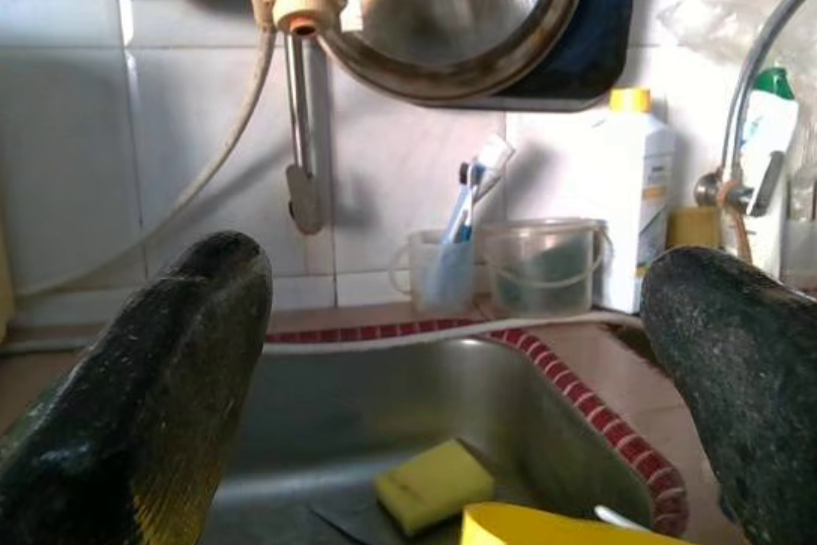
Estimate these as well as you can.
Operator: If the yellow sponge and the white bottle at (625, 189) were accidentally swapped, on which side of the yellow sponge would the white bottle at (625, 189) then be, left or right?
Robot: left
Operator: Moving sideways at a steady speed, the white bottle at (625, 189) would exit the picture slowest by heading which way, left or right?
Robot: left
